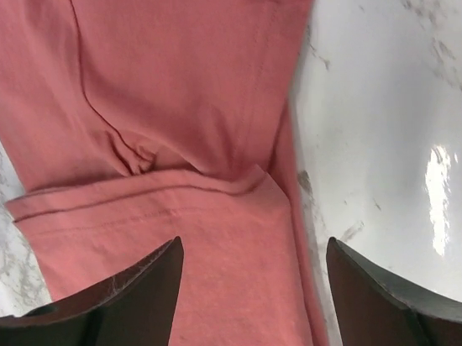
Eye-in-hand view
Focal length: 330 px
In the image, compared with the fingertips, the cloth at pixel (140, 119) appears higher.
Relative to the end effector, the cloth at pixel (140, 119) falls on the left.
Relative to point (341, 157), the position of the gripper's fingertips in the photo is lower.
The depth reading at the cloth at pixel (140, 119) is 184 mm.
